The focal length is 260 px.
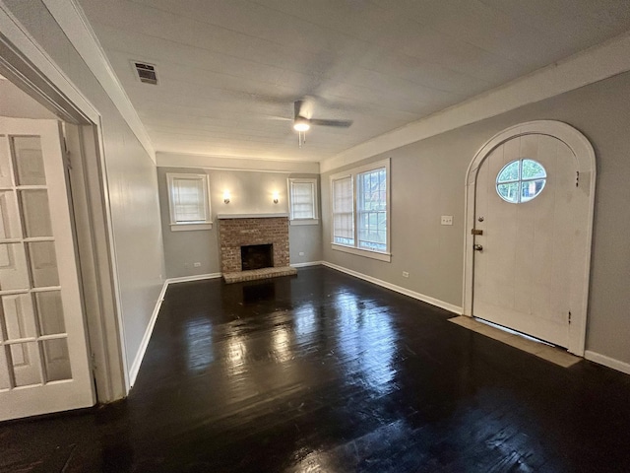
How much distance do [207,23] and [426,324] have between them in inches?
136

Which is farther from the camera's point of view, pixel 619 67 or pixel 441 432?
pixel 619 67

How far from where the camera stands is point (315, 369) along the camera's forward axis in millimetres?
2303

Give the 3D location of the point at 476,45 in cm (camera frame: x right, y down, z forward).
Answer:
(124, -146, 203)

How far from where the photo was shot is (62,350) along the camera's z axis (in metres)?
1.84

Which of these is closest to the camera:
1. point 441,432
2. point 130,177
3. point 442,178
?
point 441,432

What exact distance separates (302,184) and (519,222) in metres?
4.67

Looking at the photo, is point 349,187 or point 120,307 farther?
point 349,187

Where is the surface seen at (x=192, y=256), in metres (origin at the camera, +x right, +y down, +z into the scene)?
(-2.58, 0.42, 5.56)

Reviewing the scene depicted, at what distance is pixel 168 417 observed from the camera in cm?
179

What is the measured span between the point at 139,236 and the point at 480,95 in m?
4.09

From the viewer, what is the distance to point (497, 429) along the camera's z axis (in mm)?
1625

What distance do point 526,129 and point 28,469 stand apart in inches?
176

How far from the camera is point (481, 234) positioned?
3115 millimetres

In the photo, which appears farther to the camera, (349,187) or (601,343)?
(349,187)

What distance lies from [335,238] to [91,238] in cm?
489

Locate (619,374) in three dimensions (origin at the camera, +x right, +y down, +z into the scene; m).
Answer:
(2.42, 1.10, 2.10)

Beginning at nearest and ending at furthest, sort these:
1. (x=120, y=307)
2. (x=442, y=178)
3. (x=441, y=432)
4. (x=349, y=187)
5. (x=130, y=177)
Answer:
(x=441, y=432)
(x=120, y=307)
(x=130, y=177)
(x=442, y=178)
(x=349, y=187)

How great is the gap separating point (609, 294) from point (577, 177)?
3.30 feet

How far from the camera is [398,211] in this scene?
14.2 feet

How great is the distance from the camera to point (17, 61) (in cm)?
105

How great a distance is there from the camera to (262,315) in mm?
3531

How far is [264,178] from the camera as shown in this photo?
241 inches
